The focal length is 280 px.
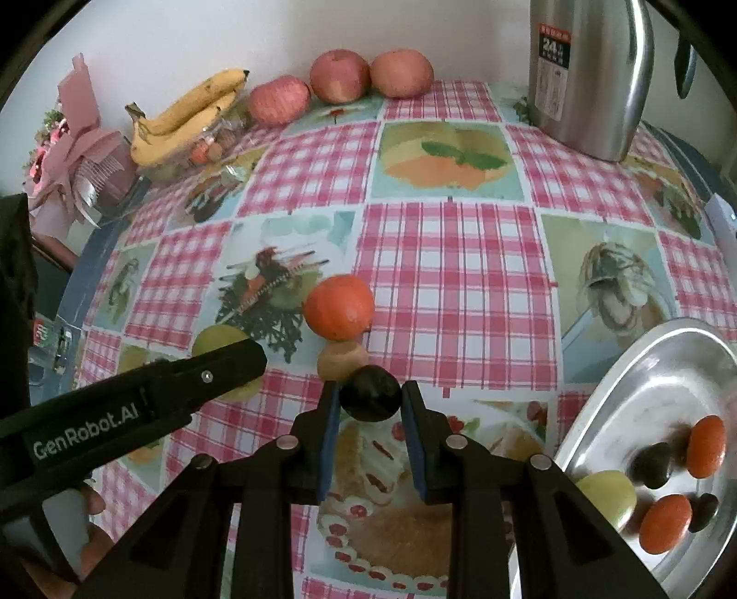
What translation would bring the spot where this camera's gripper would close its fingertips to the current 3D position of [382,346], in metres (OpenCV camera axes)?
(0.007, -0.020, 0.023)

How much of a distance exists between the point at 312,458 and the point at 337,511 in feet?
0.257

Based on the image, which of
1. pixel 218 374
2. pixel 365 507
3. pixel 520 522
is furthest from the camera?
pixel 365 507

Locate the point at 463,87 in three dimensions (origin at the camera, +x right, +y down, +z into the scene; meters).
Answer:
(0.119, -0.284, 0.248)

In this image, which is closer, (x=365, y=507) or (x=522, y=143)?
(x=365, y=507)

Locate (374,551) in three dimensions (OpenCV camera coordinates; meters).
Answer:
(0.004, 0.122, 0.110)

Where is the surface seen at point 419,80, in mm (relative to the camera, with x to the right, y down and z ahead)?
(58, -261, 227)

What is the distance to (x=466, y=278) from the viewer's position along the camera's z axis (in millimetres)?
156

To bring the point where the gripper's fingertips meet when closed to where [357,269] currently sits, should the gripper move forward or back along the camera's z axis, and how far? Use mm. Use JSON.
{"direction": "forward", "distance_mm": 45}

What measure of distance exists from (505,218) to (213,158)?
1.145 ft

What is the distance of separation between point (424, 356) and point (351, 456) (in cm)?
6.5

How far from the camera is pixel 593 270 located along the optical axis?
0.136 m

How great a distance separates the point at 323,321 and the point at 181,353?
5.35 inches

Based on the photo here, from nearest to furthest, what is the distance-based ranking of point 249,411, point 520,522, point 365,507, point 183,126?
point 520,522
point 365,507
point 249,411
point 183,126

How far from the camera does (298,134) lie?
0.866ft

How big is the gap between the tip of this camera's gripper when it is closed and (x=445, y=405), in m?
0.039

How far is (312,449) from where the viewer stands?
0.077m

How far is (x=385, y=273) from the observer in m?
0.169

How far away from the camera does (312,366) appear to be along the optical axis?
0.516 feet

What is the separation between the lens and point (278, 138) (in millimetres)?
272

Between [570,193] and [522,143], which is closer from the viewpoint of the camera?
[570,193]

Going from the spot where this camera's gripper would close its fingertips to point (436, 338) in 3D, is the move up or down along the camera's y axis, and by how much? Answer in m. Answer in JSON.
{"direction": "up", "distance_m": 0.025}

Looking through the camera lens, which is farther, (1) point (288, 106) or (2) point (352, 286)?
(1) point (288, 106)

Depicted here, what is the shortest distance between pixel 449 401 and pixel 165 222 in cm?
35.4

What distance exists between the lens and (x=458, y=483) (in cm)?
6.5

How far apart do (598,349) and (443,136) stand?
0.686ft

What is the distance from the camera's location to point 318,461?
0.073 metres
